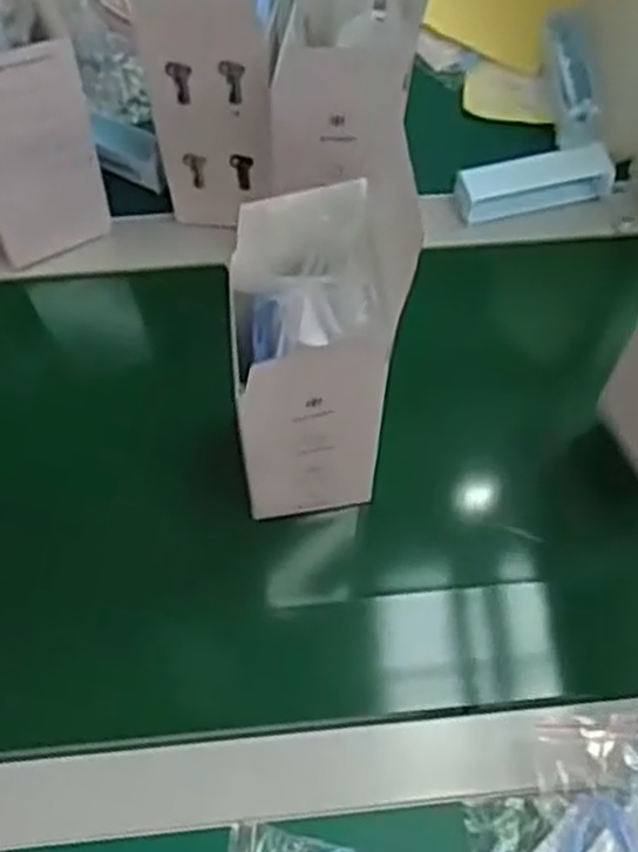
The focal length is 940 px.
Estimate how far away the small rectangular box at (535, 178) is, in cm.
64.2
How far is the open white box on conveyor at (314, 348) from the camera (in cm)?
47.4
